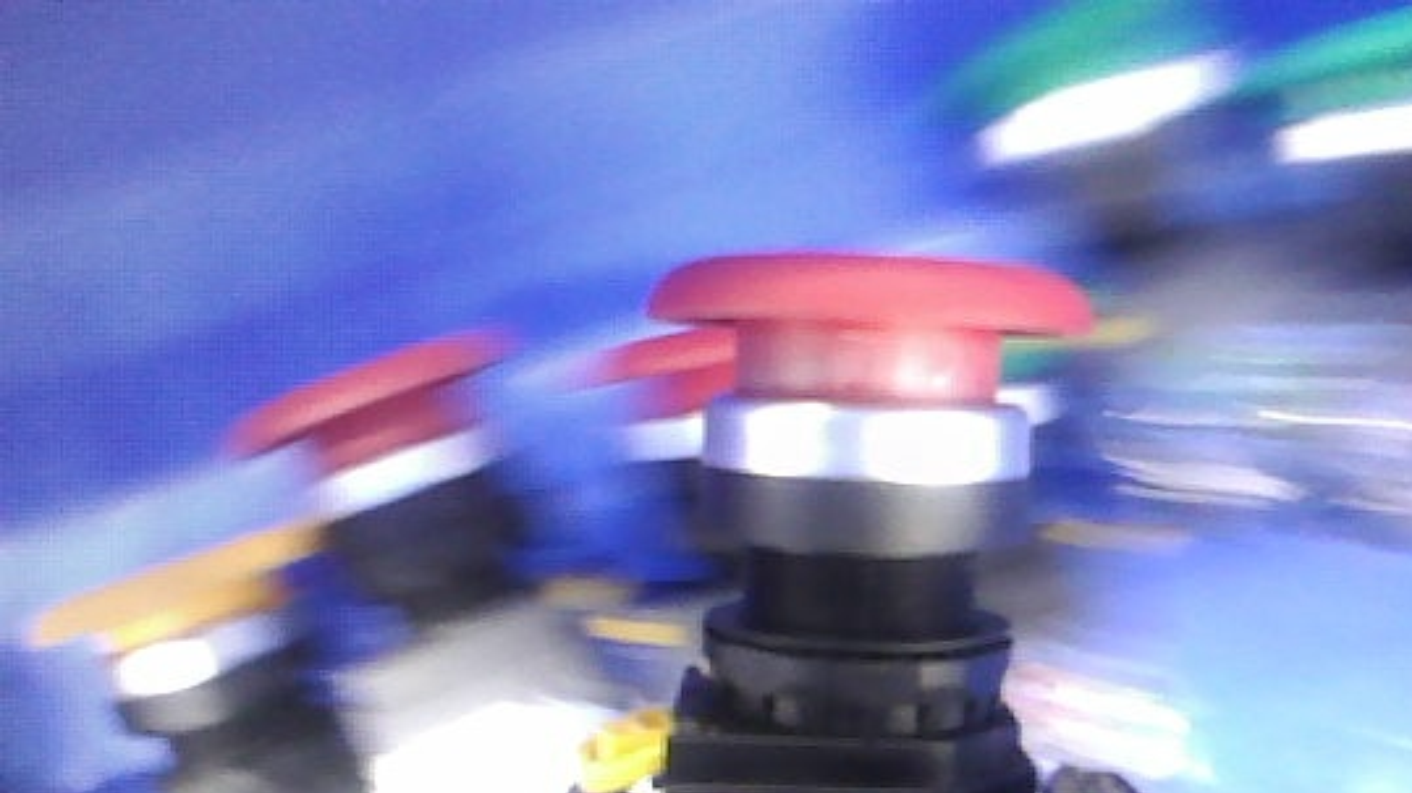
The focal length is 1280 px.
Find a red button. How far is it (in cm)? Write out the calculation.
Pixel: (834, 325)
Opposite edges: (866, 402), (873, 258)
Size in the image = √((873 - 866)² + (402 - 258)²) = 144 px
Real size ≈ 1.1 cm
Distance from the camera = focal length · real size / size in the image = 1280 · 1.1 / 144 = 9.8 cm
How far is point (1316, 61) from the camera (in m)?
0.21
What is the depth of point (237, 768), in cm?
19.6
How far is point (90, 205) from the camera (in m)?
0.21
